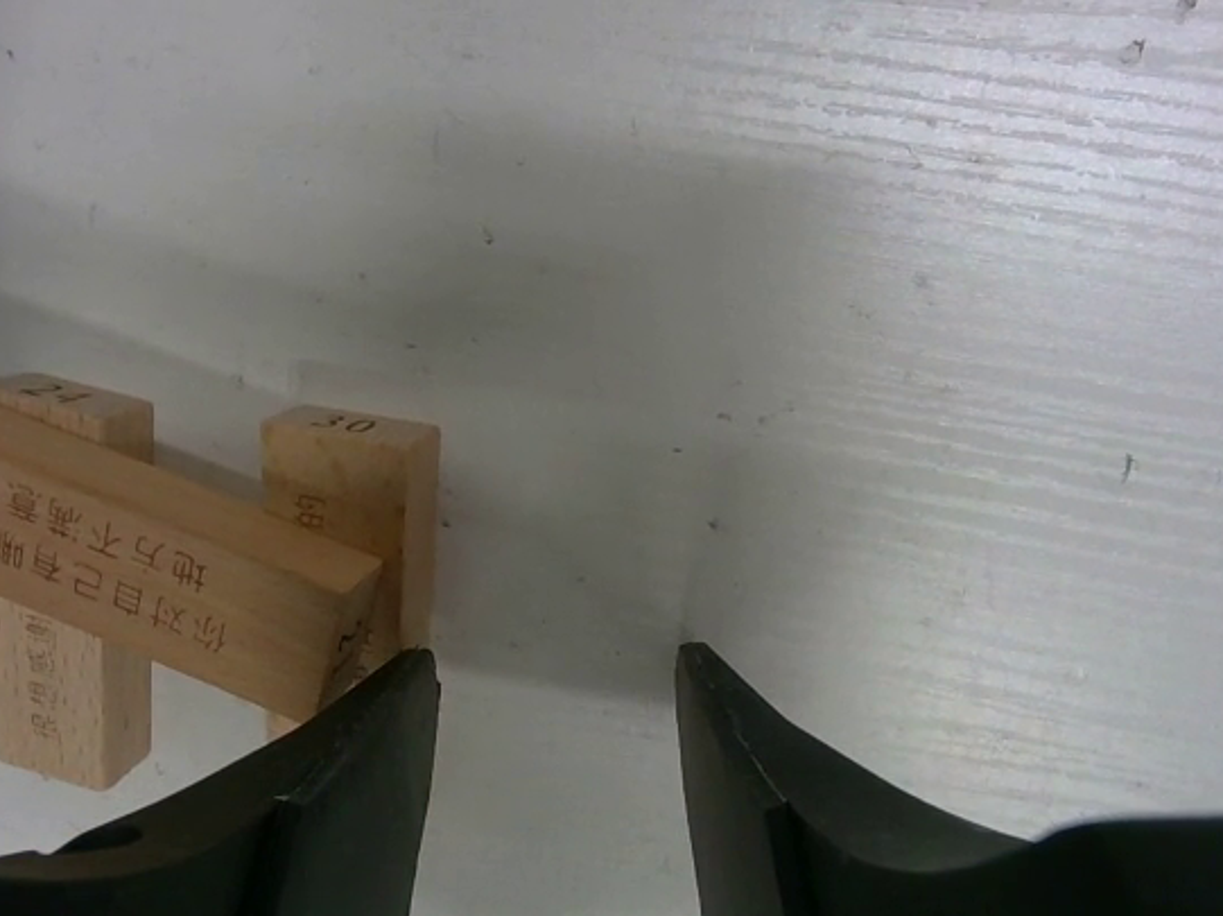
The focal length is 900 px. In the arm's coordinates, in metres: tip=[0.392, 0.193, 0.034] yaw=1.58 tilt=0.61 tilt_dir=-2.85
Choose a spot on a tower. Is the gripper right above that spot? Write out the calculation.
Tower: pixel (157, 568)
Where the gripper would land: (564, 650)
Offset right in the image ≈ -0.054 m
Offset up in the image ≈ 0.022 m
Image right, in the arm's axes = (cos(yaw), sin(yaw)) = (cos(1.58), sin(1.58)) = (-0.009, 1.000)
Image up, in the arm's axes = (-sin(yaw), cos(yaw)) = (-1.000, -0.009)
Move = offset right * image right + offset up * image up = -0.054 * (-0.009, 1.000) + 0.022 * (-1.000, -0.009) = (-0.022, -0.054) m
Target = tip + move = (0.392, 0.193) + (-0.022, -0.054) = (0.370, 0.139) m
Length of the move = sqrt((-0.022)^2 + (-0.054)^2) = 0.058 m
Lined up (within 0.02 m)? 0.058 >= 0.02, so no
